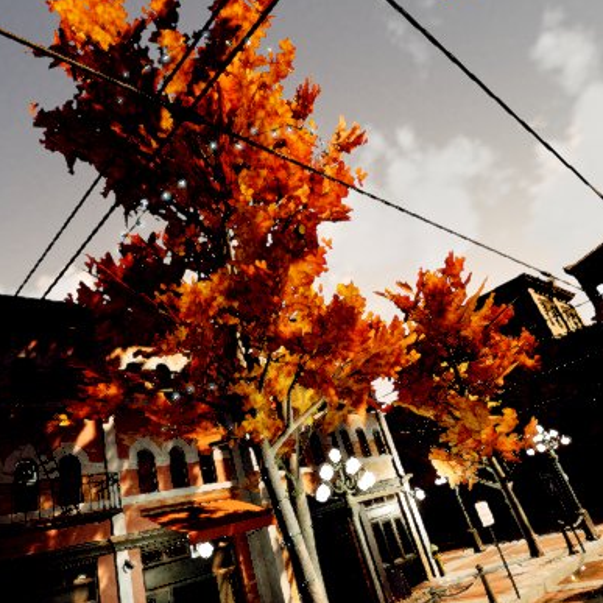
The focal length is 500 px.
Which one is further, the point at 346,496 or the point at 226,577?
the point at 226,577

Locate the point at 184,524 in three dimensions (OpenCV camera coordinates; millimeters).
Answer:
(-2815, 5214, 11760)

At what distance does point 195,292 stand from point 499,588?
36.8ft

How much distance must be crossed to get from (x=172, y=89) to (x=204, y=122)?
8.95 meters

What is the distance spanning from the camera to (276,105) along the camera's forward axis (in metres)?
12.0

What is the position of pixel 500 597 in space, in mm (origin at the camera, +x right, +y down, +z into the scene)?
(4555, 6848, 12341)

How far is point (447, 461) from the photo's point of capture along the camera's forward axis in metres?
18.7

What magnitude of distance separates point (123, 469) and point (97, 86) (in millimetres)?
9816

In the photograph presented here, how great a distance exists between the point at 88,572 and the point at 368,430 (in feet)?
37.1

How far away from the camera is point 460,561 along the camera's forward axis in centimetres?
2064

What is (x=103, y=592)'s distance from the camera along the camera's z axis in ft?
35.8

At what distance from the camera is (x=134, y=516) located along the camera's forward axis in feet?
39.9

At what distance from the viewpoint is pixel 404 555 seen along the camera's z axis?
17.9 m

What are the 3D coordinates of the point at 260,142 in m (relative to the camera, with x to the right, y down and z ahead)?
(-0.94, -3.53, 10.80)

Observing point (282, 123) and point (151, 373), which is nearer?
point (151, 373)

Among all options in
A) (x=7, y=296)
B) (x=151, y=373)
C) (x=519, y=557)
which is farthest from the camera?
(x=519, y=557)

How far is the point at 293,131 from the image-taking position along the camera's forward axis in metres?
12.4

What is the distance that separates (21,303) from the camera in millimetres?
12345

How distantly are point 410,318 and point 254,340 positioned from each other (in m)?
9.97

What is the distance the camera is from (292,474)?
10.5 m

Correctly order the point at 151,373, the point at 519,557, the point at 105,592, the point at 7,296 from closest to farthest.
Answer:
the point at 151,373 < the point at 105,592 < the point at 7,296 < the point at 519,557

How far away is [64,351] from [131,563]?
5449 mm

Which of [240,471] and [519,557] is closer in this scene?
[240,471]
